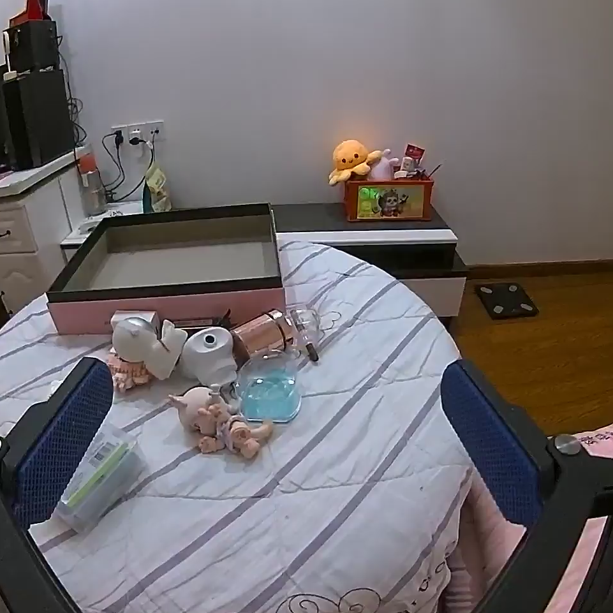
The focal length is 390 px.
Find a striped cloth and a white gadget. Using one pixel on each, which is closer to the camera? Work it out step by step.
Striped cloth: at (333, 484), depth ~ 24.8 cm
White gadget: at (209, 353), depth ~ 33.8 cm
Comparison: 24.8 < 33.8
Answer: striped cloth
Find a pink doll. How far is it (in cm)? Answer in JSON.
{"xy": [225, 420], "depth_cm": 28.8}
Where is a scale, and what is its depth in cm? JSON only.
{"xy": [506, 302], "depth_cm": 152.8}
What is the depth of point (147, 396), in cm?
34.0
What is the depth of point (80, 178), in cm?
149.6
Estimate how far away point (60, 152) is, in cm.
141.3
